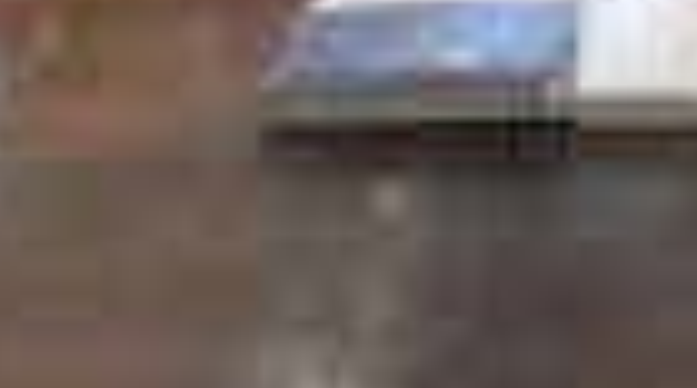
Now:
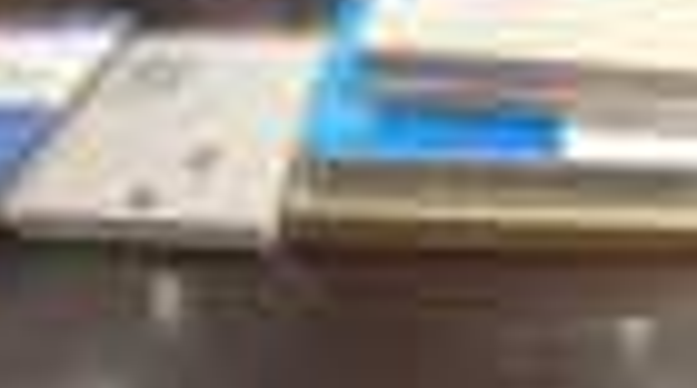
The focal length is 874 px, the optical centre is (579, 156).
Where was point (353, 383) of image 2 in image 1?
out of view
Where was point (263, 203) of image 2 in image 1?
out of view
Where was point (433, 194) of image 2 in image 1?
out of view
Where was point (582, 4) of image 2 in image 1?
out of view
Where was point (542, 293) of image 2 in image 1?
out of view
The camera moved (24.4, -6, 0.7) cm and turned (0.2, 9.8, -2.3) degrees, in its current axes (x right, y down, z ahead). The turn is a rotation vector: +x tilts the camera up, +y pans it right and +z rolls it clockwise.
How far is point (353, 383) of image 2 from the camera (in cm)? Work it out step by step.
Same point in image 1: out of view, so can't triangulate
Depth by eye ≈ 37.3 cm
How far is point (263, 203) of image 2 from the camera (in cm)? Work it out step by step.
Same point in image 1: out of view, so can't triangulate
Depth by eye ≈ 44.5 cm
